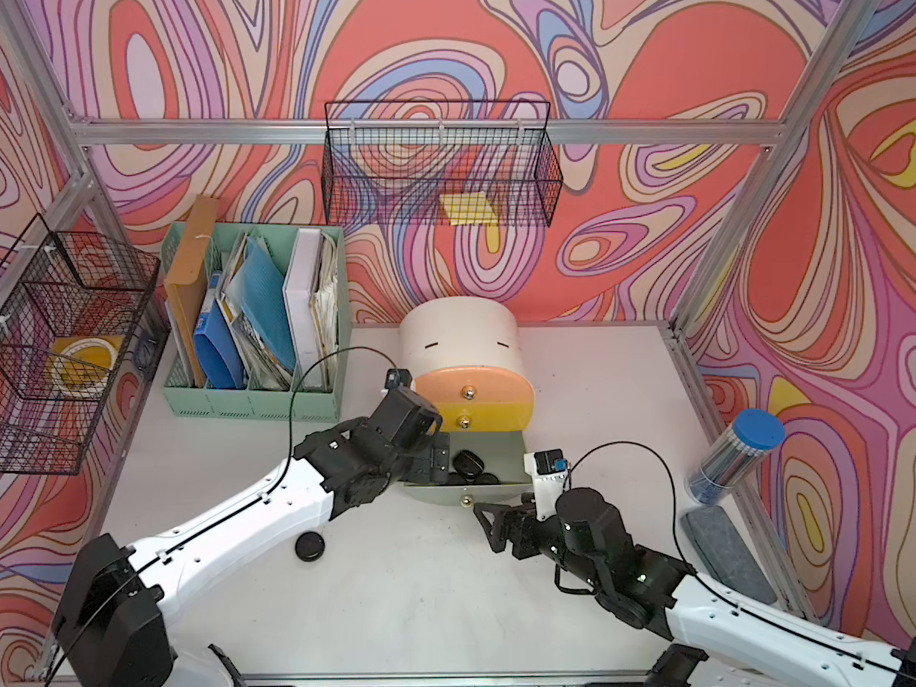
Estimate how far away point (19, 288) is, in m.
0.76
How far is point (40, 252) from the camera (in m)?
0.80
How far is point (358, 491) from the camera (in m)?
0.55
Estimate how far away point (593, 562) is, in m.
0.63
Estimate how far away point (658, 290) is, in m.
1.20
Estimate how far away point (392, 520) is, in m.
0.93
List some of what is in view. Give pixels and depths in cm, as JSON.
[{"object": "yellow middle drawer", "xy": [462, 417], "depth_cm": 89.9}, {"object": "white three-drawer cabinet", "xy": [469, 365], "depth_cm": 83.0}, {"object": "blue-capped clear tube", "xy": [713, 477], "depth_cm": 90.2}, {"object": "yellow tape roll", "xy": [82, 365], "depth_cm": 71.0}, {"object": "green file organizer", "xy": [242, 404], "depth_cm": 102.5}, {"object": "blue folder", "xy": [215, 349], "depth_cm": 93.2}]
